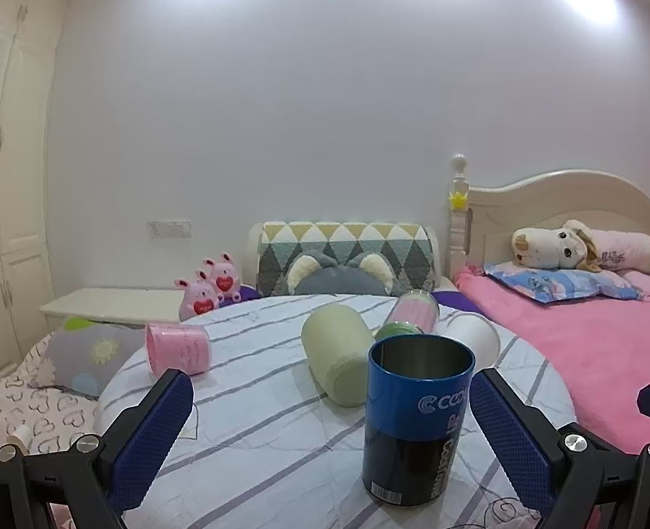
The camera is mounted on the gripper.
distance from camera to the point at (143, 211) in feet? Just the number.

4.8

Quick check: how far is the point at (337, 36) from the point at (604, 288) in feet? Just the number.

4.9

Camera-to-point at (578, 245) range in feet? Just the number.

3.7

